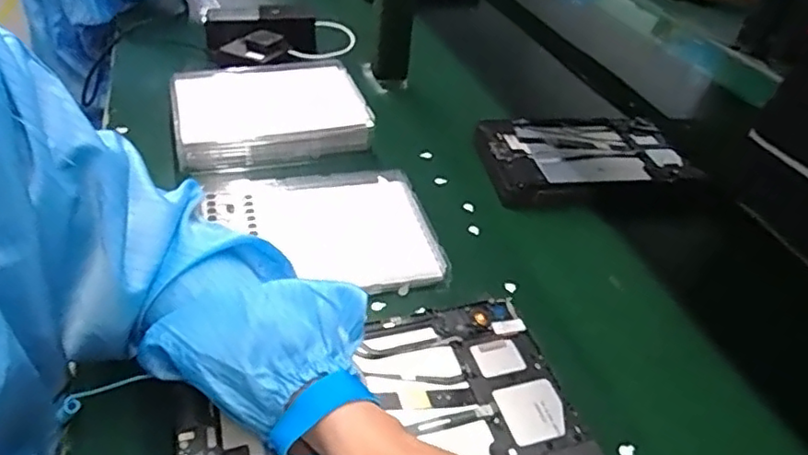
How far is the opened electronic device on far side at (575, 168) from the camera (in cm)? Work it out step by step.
Edges: (488, 176), (702, 172)
True size: about 26.2 cm
Size in pixels = sqrt((702 - 488)^2 + (176 - 172)^2) = 214 px
Focal length: about 620 px
Depth = focal length * true size / size in pixels = 620 * 26.2 / 214 = 75.9 cm
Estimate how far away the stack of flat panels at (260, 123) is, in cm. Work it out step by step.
Edges: (173, 132), (373, 112)
True size: about 24.2 cm
Size in pixels = sqrt((373 - 173)^2 + (132 - 112)^2) = 201 px
Depth = focal length * true size / size in pixels = 620 * 24.2 / 201 = 74.6 cm
